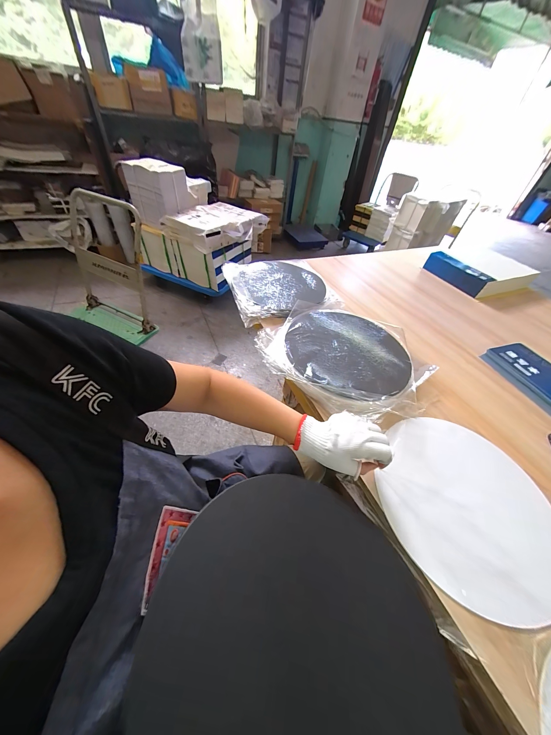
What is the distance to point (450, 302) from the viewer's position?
86.5cm

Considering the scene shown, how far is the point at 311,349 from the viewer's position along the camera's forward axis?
22.86 inches

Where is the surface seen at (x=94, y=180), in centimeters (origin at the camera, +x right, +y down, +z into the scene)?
(-148.9, -153.6, 200.8)

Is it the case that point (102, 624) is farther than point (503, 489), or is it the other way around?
point (503, 489)

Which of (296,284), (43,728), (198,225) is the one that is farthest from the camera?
(198,225)

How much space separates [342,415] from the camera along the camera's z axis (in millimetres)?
410

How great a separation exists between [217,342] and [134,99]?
6.543ft

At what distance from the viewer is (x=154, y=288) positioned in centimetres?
207.7

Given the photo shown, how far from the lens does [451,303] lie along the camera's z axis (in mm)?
862

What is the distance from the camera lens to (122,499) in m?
0.213

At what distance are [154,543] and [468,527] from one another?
446 millimetres

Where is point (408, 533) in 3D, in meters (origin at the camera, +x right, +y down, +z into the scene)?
(0.199, 0.249, 0.366)

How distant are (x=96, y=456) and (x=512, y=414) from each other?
2.520 feet

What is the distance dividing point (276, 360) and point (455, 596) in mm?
462

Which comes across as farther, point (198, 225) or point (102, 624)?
point (198, 225)

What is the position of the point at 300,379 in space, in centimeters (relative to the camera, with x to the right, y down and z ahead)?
(5.3, 2.4, 51.6)

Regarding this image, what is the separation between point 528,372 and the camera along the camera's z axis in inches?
24.10

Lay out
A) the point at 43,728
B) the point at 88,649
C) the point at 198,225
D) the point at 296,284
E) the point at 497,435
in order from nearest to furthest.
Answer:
the point at 43,728 < the point at 88,649 < the point at 497,435 < the point at 296,284 < the point at 198,225

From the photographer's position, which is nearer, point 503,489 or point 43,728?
point 43,728

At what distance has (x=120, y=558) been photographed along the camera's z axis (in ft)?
0.648

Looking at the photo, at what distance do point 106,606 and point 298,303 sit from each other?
2.211 ft

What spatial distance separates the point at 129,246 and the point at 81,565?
275.8cm

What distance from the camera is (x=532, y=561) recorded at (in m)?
0.361
